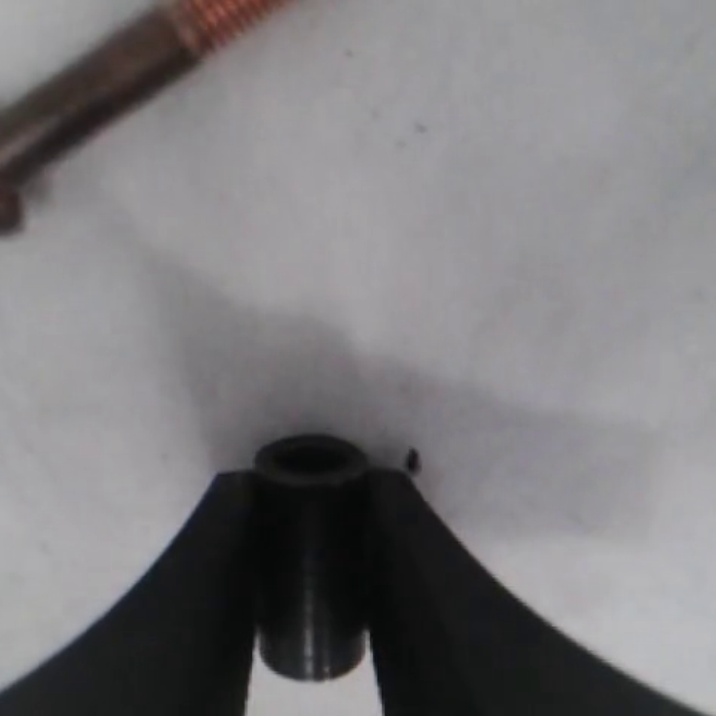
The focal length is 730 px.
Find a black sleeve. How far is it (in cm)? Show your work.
Pixel: (312, 567)
Endpoints: (313, 434), (313, 680)
Apparent size = 680 - 434 = 246 px
True size ≈ 3.7 cm
Distance from the camera = focal length × true size / apparent size = 730 × 3.7 / 246 = 11.0 cm
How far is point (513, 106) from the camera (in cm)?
11.2
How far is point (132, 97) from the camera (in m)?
0.11
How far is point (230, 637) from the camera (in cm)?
8.6
